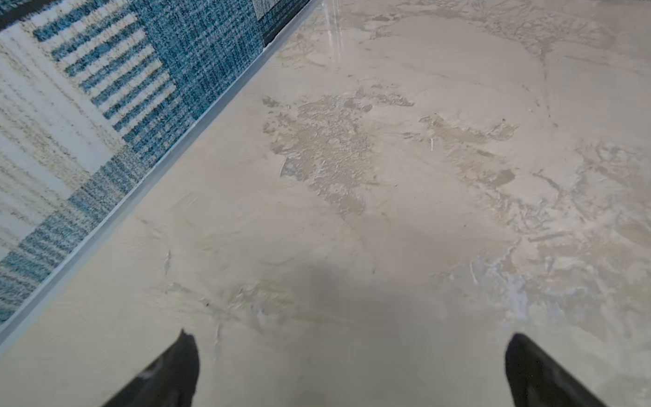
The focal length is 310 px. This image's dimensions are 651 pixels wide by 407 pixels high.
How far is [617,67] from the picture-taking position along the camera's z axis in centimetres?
24.5

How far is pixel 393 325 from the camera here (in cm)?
17.6

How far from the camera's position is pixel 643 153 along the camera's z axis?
0.20m

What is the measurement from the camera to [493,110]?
0.24 metres

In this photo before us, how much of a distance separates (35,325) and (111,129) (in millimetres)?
145

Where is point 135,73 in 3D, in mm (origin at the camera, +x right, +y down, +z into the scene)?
(-164, -107, 277)

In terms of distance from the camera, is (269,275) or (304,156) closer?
(269,275)

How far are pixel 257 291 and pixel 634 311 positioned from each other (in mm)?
208

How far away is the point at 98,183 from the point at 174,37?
140mm

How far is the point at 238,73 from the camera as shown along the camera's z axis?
385 mm

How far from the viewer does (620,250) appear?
0.17 metres

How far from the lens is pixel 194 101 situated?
343mm

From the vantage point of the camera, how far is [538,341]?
161mm

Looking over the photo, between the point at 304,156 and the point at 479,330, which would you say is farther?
the point at 304,156

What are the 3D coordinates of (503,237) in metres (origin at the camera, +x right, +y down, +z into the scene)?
(0.112, 0.020, 0.190)

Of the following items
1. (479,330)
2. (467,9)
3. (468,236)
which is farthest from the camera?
(467,9)

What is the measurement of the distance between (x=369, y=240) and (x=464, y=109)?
13.7 cm

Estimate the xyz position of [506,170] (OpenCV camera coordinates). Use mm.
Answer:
(130, -22, 212)

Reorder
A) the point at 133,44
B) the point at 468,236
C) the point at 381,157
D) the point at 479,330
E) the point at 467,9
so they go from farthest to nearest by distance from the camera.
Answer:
1. the point at 467,9
2. the point at 133,44
3. the point at 381,157
4. the point at 468,236
5. the point at 479,330

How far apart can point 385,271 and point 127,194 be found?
0.842 feet

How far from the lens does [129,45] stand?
265mm

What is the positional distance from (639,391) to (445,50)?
10.52 inches

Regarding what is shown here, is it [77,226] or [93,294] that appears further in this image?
[77,226]
